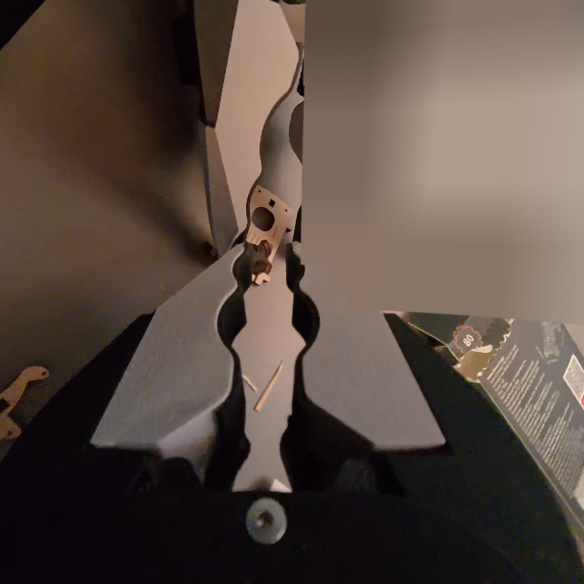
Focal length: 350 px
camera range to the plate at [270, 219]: 19 cm
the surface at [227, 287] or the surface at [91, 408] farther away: the surface at [227, 287]
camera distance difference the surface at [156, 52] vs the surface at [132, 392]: 10 cm
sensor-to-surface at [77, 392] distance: 7 cm
